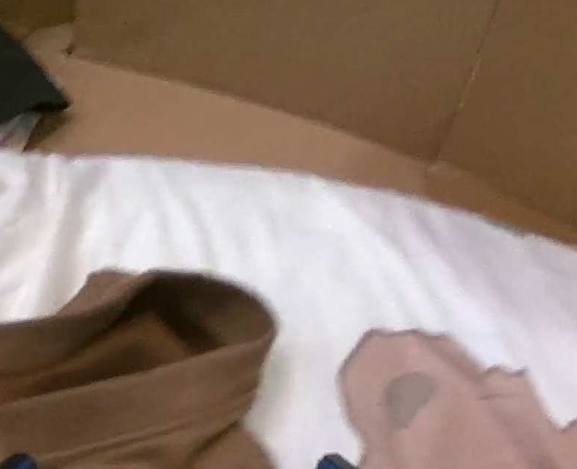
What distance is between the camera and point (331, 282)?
0.273m

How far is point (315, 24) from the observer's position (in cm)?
37.0

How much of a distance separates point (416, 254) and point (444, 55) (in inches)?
6.19

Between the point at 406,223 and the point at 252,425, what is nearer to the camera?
the point at 252,425

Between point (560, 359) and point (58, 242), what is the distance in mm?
277

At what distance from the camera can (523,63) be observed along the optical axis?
1.166ft

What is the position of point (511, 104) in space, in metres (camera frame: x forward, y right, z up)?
(0.378, 0.166, 0.100)

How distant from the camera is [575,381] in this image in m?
0.282

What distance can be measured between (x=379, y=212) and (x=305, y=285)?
3.14 inches

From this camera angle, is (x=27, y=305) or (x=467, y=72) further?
(x=467, y=72)

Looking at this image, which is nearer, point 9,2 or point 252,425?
point 252,425

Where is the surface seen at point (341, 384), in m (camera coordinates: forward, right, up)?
(0.235, 0.024, -0.064)

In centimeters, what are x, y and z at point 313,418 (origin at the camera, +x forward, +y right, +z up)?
(21.9, 1.2, -7.4)

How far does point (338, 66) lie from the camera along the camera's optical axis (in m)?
0.390

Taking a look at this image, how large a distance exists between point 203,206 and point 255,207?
1.11 inches

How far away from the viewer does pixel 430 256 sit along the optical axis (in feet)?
1.005

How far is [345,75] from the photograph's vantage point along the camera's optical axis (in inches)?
15.47

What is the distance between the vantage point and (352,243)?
29.6 centimetres

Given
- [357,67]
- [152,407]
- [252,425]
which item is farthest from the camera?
[357,67]

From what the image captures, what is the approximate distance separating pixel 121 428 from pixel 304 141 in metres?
0.270

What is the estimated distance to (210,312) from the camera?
0.653 ft

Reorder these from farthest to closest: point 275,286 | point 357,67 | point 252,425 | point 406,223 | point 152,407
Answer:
point 357,67
point 406,223
point 275,286
point 252,425
point 152,407

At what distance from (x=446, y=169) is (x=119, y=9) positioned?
0.886 feet
